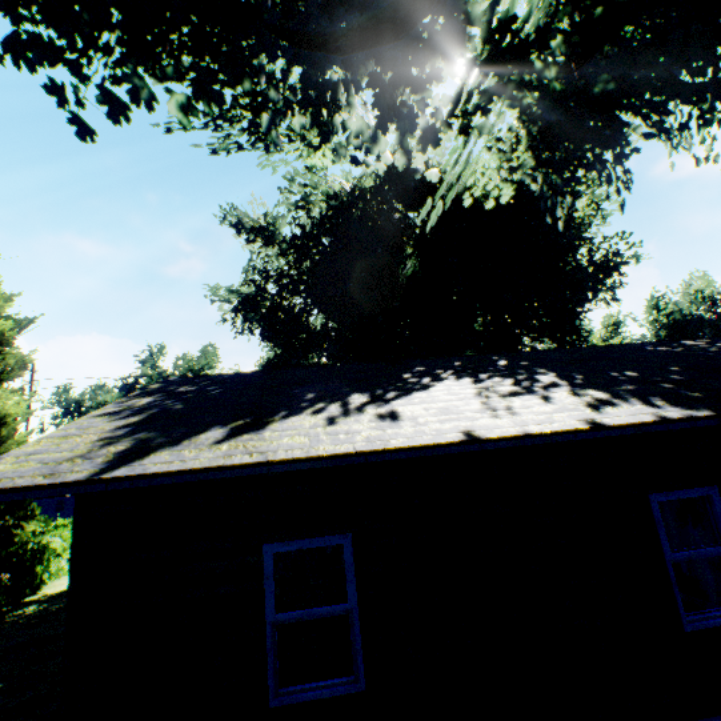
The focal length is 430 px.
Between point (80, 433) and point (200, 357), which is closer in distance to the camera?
point (80, 433)

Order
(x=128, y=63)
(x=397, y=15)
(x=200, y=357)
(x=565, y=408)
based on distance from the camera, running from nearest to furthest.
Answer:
(x=397, y=15)
(x=565, y=408)
(x=128, y=63)
(x=200, y=357)

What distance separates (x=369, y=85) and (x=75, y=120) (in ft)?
16.7

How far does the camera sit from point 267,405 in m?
6.44

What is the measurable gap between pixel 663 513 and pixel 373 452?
8.33m

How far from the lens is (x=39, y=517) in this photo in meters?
17.5

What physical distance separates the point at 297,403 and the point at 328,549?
969 centimetres

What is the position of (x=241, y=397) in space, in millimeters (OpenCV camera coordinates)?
(-2003, 628, 7214)

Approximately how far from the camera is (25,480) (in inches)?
150

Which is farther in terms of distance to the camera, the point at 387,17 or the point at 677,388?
the point at 677,388

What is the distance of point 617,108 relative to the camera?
9096 millimetres

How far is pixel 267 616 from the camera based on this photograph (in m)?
4.88

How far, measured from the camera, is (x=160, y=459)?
4.20 m

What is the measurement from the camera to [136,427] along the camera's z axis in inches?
219

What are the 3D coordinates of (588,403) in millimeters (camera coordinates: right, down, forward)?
(2892, 539, 5477)

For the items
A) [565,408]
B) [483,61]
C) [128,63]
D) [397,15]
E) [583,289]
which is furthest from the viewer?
[583,289]

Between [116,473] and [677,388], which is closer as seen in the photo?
[116,473]

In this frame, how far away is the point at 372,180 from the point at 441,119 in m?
22.0

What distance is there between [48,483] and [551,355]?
10126 millimetres

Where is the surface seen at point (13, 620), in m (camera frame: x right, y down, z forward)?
(-10.25, 7.68, 12.86)

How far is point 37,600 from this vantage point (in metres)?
14.9

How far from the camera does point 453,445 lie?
4343 mm

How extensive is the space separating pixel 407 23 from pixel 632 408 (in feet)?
15.4
